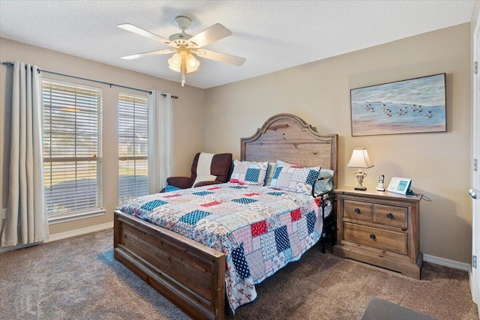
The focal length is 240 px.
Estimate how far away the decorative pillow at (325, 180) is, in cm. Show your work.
Edge pixels: (323, 168), (323, 193)
True size ≈ 32.1 cm
Size in pixels = 193 − 168 = 25 px
Depth = focal length × true size / size in pixels = 240 × 32.1 / 25 = 308.2 cm
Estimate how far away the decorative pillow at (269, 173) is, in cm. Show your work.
Edge pixels: (272, 162), (267, 185)
True size ≈ 35.8 cm
Size in pixels = √((272 − 267)² + (185 − 162)²) = 24 px
Depth = focal length × true size / size in pixels = 240 × 35.8 / 24 = 358.0 cm
